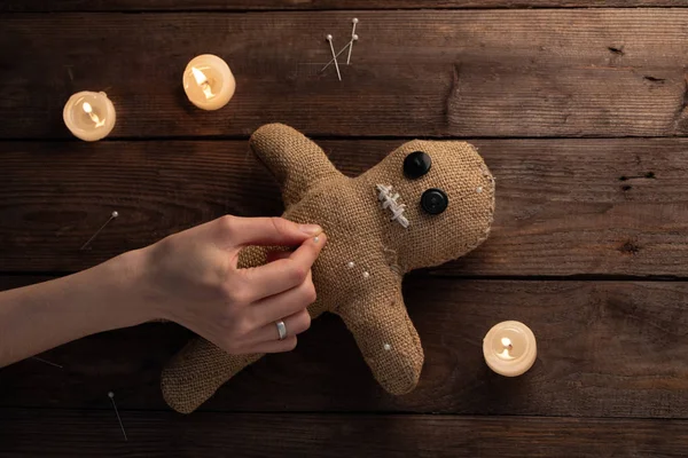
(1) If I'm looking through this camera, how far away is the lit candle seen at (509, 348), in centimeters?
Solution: 79.0 centimeters
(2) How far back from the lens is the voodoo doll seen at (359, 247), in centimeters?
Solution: 74.7 centimeters
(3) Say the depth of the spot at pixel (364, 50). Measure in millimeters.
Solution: 840 millimeters
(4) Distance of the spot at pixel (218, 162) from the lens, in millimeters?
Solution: 834 millimeters
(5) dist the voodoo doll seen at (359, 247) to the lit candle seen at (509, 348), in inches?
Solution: 5.4 inches
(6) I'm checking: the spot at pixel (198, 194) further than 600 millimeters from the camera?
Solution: yes
